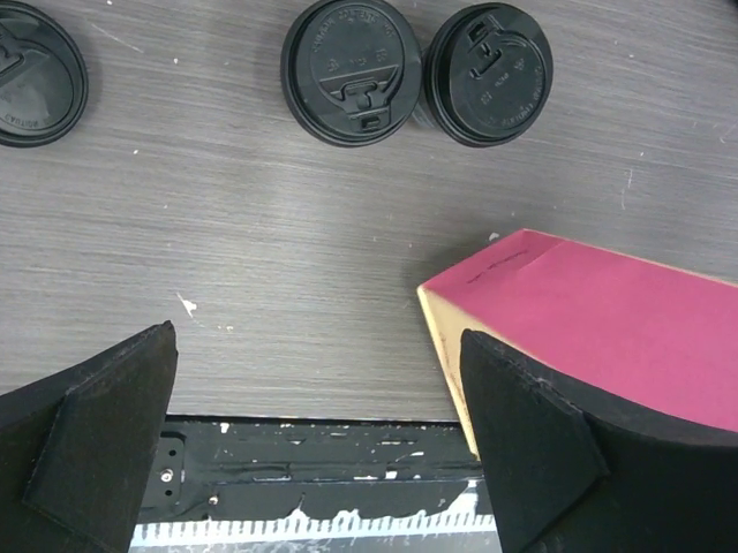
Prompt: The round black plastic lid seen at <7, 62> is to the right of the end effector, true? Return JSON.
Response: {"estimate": false}

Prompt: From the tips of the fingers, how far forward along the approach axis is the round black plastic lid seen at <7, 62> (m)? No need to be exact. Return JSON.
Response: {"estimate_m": 0.25}

